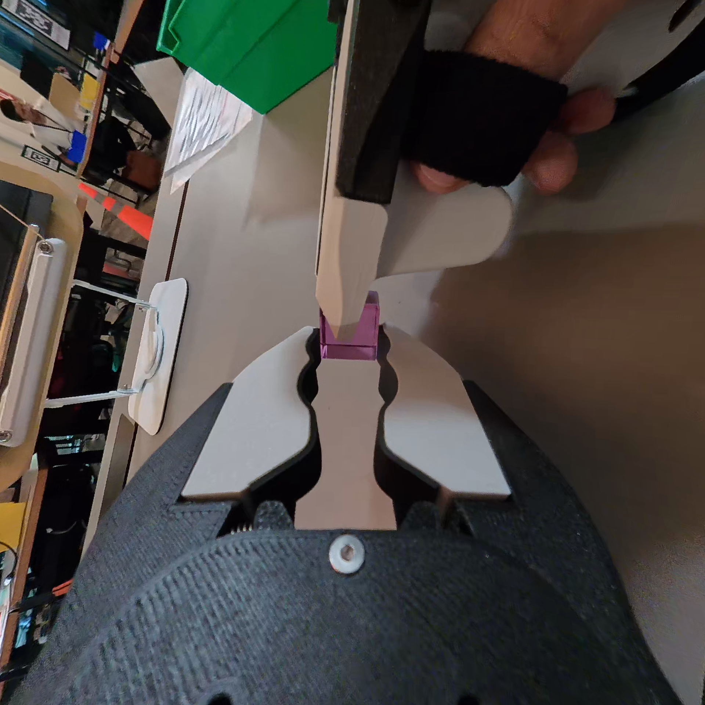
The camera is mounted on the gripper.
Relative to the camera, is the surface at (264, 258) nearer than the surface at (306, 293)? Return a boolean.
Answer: false
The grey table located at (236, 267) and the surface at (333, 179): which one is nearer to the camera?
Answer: the surface at (333, 179)
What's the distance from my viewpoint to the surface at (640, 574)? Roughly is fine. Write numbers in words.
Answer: four inches
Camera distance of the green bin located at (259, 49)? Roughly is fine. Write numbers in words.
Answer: ten inches
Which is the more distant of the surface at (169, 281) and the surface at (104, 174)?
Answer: the surface at (104, 174)
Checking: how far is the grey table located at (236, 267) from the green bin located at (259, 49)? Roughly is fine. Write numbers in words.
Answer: seven inches
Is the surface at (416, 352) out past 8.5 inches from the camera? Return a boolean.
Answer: false
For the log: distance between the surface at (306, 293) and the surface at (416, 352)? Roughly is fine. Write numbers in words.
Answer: six inches
